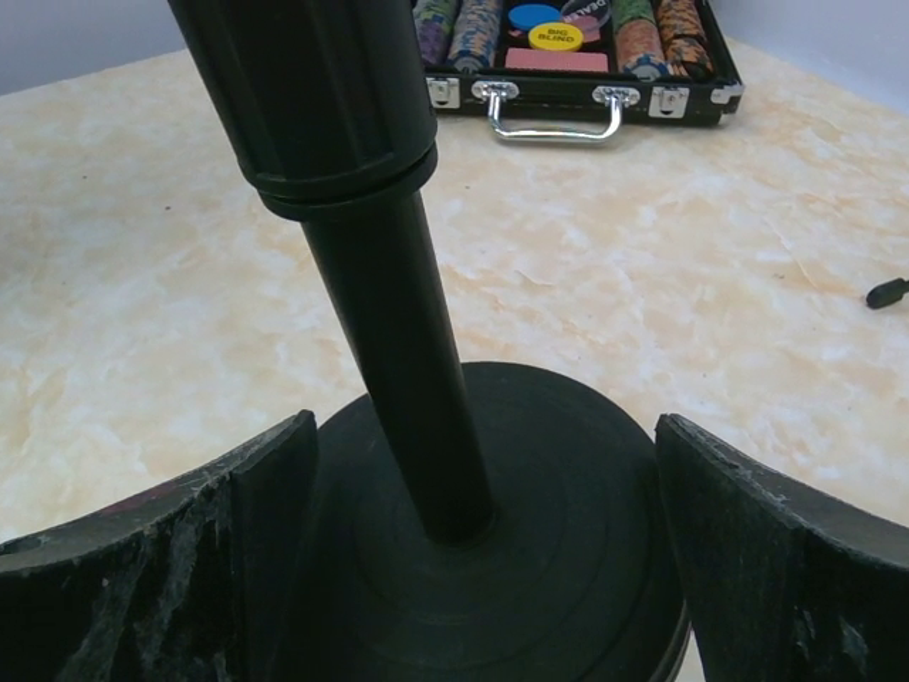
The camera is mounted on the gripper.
Distance of the black case at (550, 95) from the gripper fingertips?
Answer:
Roughly 16.1 in.
Q: lateral offset of the black base plate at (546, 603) from the end effector's fingertips.
Answer:
Right by 0.5 in.
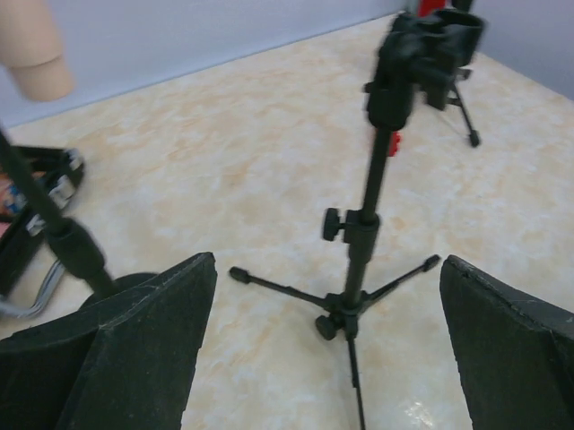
Distance of the beige microphone from the gripper fingertips?
Answer:
Roughly 6.8 in.
Q: lateral offset of the black case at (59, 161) from the end effector's fingertips.
Answer:
Left by 11.8 in.
